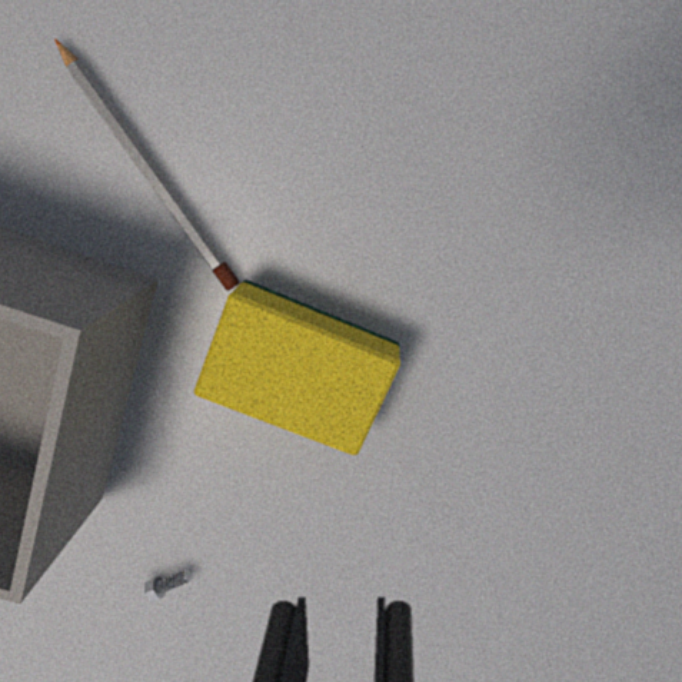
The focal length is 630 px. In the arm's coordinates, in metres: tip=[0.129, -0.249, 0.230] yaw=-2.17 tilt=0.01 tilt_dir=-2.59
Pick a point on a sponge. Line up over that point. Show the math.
Sponge: at (298, 368)
Spot straight below the gripper: (373, 310)
Error right in the image ≈ -0.038 m
Error up in the image ≈ -0.021 m
Image right, in the arm's axes = (cos(yaw), sin(yaw)) = (cos(-2.17), sin(-2.17)) = (-0.564, -0.826)
Image up, in the arm's axes = (-sin(yaw), cos(yaw)) = (0.826, -0.564)
Move = error right × image right + error up × image up = -0.038 × (-0.564, -0.826) + (-0.021) × (0.826, -0.564) = (0.004, 0.043) m
Target = tip + move = (0.129, -0.249) + (0.004, 0.043) = (0.133, -0.206) m
Length of the move = √(0.004² + 0.043²) = 0.043 m
Lined up to begin with (within 0.02 m)? 0.043 ≥ 0.02, so no
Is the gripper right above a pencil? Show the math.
Pencil: at (147, 167)
Spot straight below the gripper: (373, 310)
Error right in the image ≈ -0.108 m
Error up in the image ≈ 0.074 m
Image right, in the arm's axes = (cos(yaw), sin(yaw)) = (cos(-2.17), sin(-2.17)) = (-0.564, -0.826)
Image up, in the arm's axes = (-sin(yaw), cos(yaw)) = (0.826, -0.564)
Move = error right × image right + error up × image up = -0.108 × (-0.564, -0.826) + 0.074 × (0.826, -0.564) = (0.122, 0.047) m
Target = tip + move = (0.129, -0.249) + (0.122, 0.047) = (0.251, -0.202) m
Length of the move = √(0.122² + 0.047²) = 0.131 m
Lined up (within 0.02 m)? 0.131 ≥ 0.02, so no
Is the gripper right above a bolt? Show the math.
Bolt: at (165, 585)
Spot straight below the gripper: (373, 310)
Error right in the image ≈ -0.128 m
Error up in the image ≈ -0.170 m
Image right, in the arm's axes = (cos(yaw), sin(yaw)) = (cos(-2.17), sin(-2.17)) = (-0.564, -0.826)
Image up, in the arm's axes = (-sin(yaw), cos(yaw)) = (0.826, -0.564)
Move = error right × image right + error up × image up = -0.128 × (-0.564, -0.826) + (-0.170) × (0.826, -0.564) = (-0.068, 0.202) m
Target = tip + move = (0.129, -0.249) + (-0.068, 0.202) = (0.061, -0.047) m
Length of the move = √((-0.068)² + 0.202²) = 0.213 m
Lined up (within 0.02 m)? 0.213 ≥ 0.02, so no
